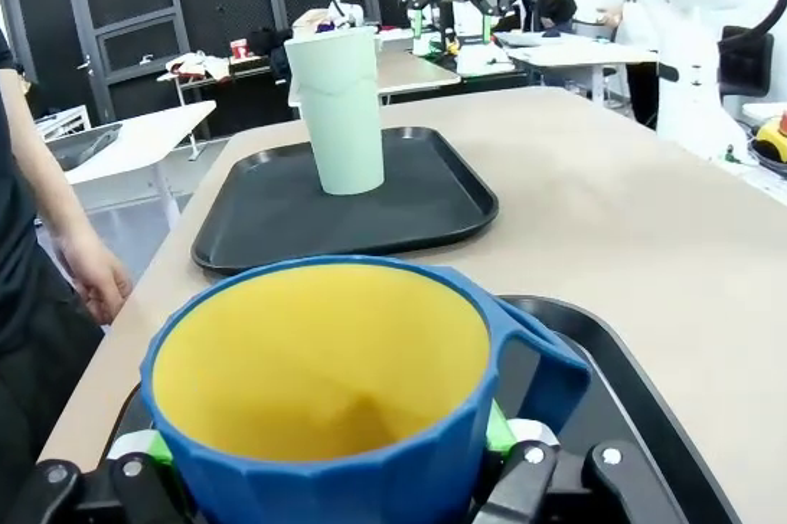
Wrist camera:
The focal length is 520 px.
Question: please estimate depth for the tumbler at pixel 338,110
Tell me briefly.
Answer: It's roughly 18.8 inches from the lens.

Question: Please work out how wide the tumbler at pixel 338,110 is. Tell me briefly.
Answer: It's about 3.0 inches across.

